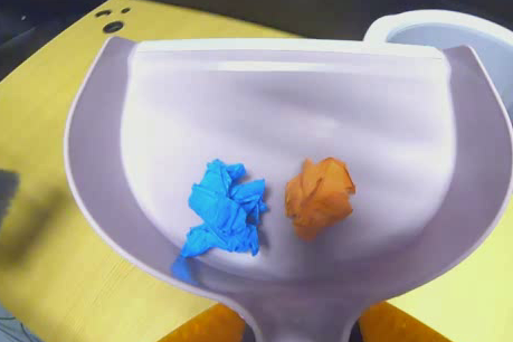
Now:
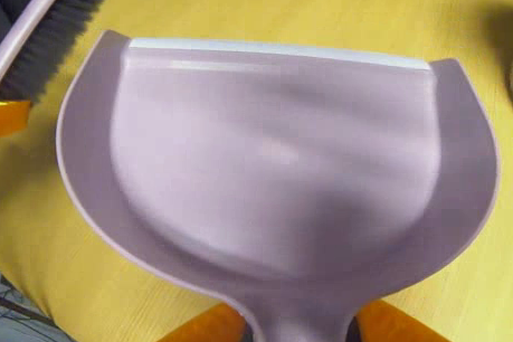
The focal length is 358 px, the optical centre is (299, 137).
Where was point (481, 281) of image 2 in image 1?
hidden
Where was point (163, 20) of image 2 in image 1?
hidden
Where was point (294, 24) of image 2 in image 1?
hidden
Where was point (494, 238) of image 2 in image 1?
hidden
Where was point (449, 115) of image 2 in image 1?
moved
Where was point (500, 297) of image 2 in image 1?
out of view
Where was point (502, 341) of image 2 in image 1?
out of view
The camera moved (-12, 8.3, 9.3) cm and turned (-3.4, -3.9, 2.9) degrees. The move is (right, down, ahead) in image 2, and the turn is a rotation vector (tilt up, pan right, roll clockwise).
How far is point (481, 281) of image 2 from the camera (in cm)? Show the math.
Same point in image 1: hidden, so can't triangulate
Depth by eye ≈ 27.0 cm
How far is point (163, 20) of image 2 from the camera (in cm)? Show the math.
Same point in image 1: hidden, so can't triangulate
Depth by eye ≈ 48.6 cm
